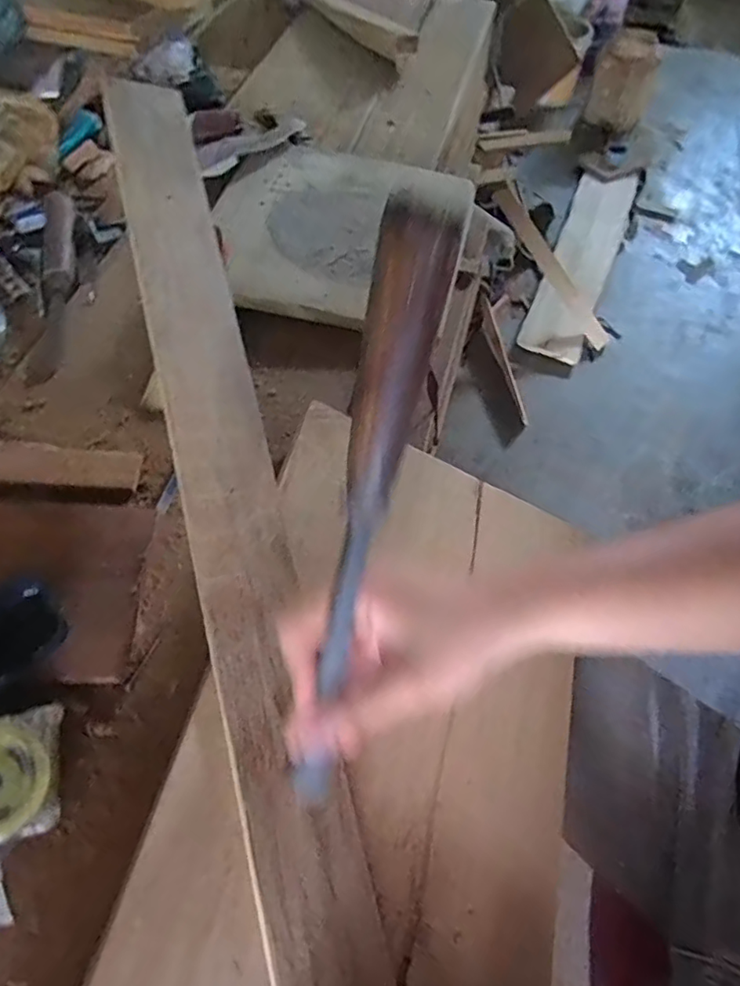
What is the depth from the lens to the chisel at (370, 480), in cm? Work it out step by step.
Edge pixels: (419, 197), (320, 801)
Actual size across the line of sight ≈ 29.5 cm
Size in pixels = sqrt((419 - 320)^2 + (801 - 197)^2) = 612 px
Focal length ≈ 570 px
Depth = focal length * actual size / size in pixels = 570 * 29.5 / 612 = 27.5 cm
